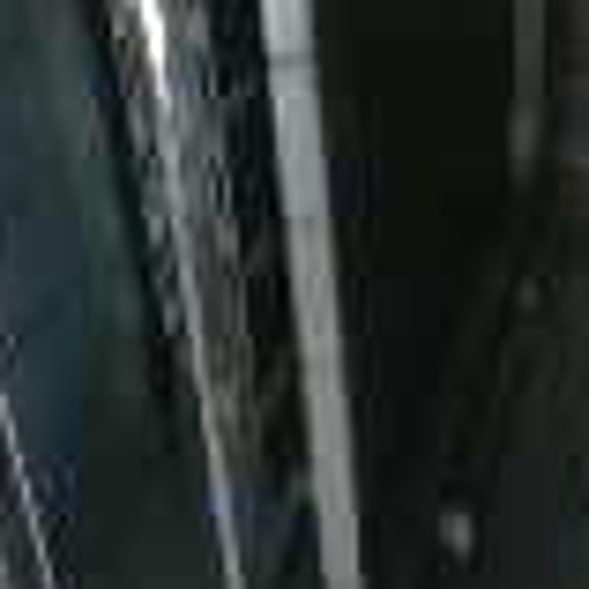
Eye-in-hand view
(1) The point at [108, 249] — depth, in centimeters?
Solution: 26.8
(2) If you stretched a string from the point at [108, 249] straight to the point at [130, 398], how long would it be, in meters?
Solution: 0.037
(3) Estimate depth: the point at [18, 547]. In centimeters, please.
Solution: 24.0
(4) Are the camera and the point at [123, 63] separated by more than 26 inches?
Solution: No
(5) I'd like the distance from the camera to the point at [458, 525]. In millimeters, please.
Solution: 258
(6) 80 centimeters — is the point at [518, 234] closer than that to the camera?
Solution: Yes
